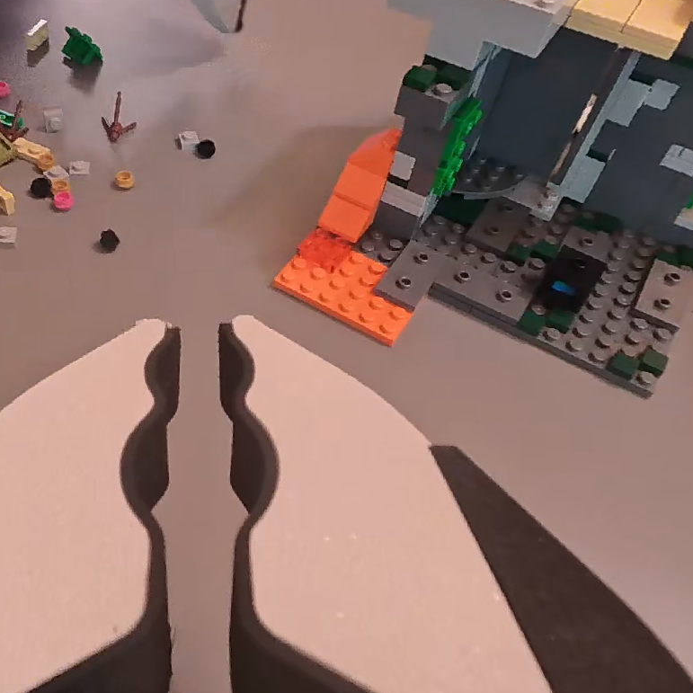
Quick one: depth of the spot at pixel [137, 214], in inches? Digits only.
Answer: 10.9
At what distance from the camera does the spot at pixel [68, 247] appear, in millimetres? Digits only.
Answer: 257
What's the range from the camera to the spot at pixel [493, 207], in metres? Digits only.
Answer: 0.314
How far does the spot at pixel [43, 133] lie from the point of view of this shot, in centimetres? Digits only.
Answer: 29.8
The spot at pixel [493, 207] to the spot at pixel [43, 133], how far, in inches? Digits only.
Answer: 7.6
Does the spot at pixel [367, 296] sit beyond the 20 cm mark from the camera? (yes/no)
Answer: yes
